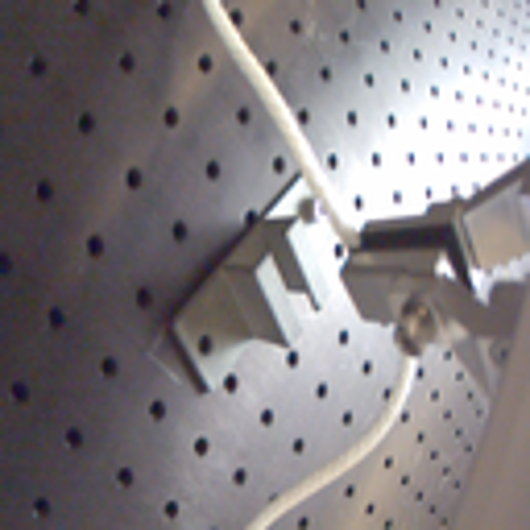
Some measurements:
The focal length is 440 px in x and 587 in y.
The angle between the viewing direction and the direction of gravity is 35°.
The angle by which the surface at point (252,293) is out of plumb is 1°.
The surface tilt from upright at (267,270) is 88°.
